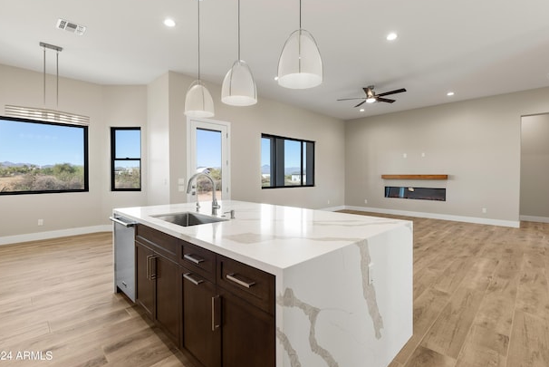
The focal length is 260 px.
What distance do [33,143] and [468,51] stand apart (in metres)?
7.53

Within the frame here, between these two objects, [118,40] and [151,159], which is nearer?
[118,40]

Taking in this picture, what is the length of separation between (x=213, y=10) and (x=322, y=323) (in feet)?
10.8

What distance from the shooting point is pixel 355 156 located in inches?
348

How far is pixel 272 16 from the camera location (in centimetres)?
309

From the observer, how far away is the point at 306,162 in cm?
795

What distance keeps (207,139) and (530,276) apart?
5.31 meters

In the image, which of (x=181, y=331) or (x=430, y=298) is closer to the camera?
(x=181, y=331)

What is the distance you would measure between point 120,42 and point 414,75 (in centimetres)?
500

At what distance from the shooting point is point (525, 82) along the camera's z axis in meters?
5.29

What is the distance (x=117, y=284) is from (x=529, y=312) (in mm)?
3905

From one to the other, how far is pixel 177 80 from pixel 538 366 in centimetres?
560

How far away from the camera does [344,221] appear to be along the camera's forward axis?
1908 millimetres

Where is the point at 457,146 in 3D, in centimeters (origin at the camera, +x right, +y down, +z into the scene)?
(475, -97, 678)

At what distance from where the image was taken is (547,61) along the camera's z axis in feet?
14.0

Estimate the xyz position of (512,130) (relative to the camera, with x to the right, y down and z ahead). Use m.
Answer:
(5.46, -1.21, 5.97)

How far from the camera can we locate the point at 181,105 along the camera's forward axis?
490cm

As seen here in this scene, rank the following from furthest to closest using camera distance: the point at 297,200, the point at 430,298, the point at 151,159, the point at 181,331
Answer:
the point at 297,200
the point at 151,159
the point at 430,298
the point at 181,331

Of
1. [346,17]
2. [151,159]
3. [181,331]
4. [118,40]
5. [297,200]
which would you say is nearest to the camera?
[181,331]

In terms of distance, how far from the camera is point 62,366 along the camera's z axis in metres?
1.72

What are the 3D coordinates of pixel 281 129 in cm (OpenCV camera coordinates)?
(18, -143, 690)

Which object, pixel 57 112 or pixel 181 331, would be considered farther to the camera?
pixel 57 112

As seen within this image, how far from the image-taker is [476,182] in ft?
21.4
